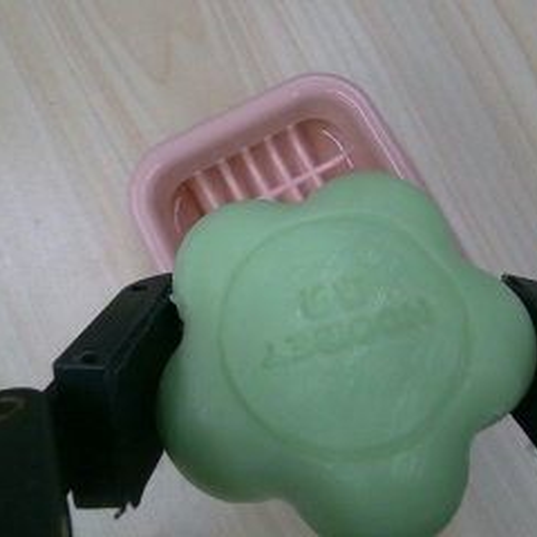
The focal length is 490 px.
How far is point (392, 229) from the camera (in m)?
0.074
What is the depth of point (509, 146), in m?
0.189
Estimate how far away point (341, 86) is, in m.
0.156
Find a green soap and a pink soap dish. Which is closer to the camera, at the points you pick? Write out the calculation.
Green soap: at (354, 356), depth ≈ 6.9 cm
Pink soap dish: at (305, 135), depth ≈ 16.6 cm
Compare the depths: 6.9 < 16.6
Closer: green soap
